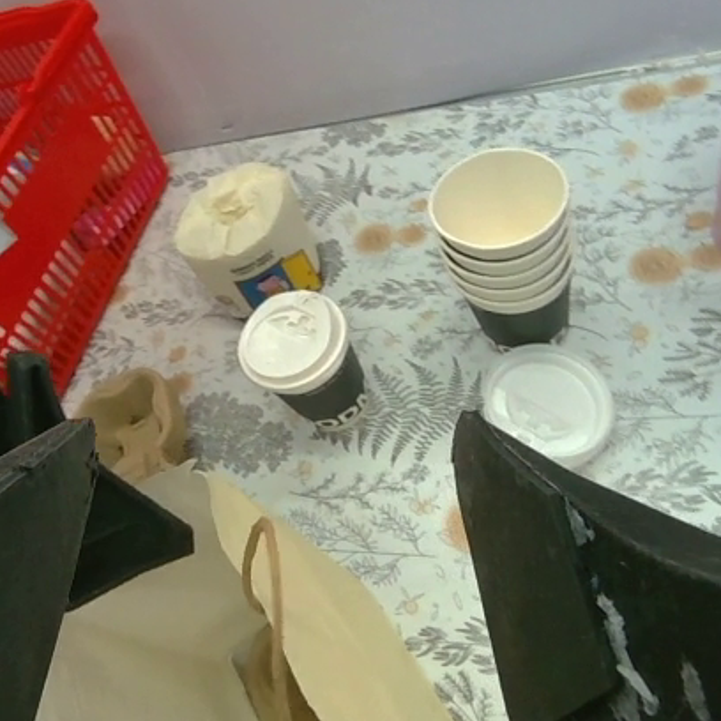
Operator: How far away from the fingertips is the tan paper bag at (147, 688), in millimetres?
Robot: about 289 millimetres
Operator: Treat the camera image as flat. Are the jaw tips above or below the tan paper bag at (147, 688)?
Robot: above
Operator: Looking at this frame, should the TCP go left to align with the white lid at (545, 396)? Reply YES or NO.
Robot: NO
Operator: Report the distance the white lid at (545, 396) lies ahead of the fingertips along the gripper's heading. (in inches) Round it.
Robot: about 9 inches
